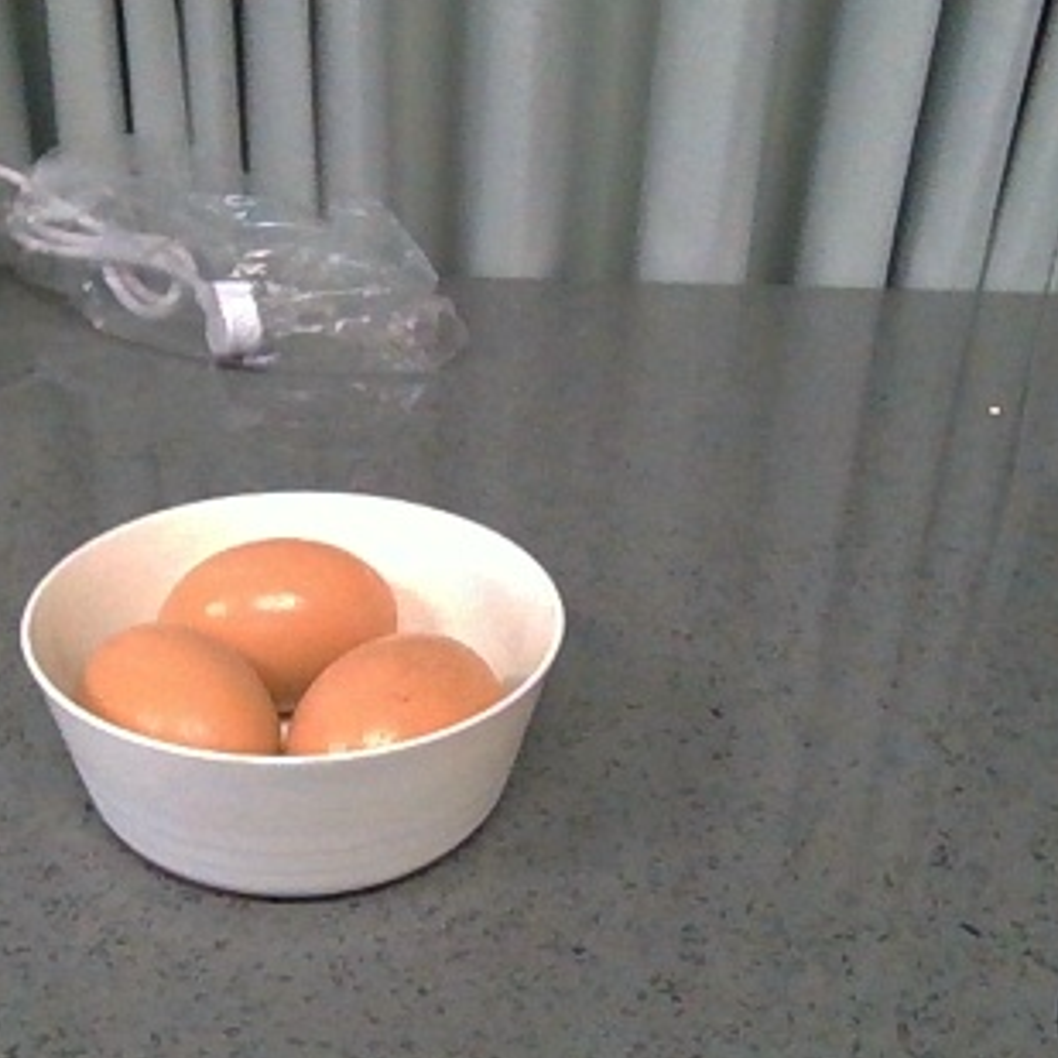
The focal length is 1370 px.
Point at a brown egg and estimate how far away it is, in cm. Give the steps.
Position in the image: (395, 686)
Opposite edges: (294, 713), (487, 665)
Size in the image = sqrt((487 - 294)**2 + (713 - 665)**2) = 199 px
Real size ~ 4.3 cm
Depth = focal length * real size / size in the image = 1370 * 4.3 / 199 = 29.6 cm
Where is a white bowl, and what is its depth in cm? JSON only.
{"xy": [244, 823], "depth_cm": 27.2}
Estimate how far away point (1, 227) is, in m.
0.688
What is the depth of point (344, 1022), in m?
0.263
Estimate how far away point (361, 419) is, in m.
0.539
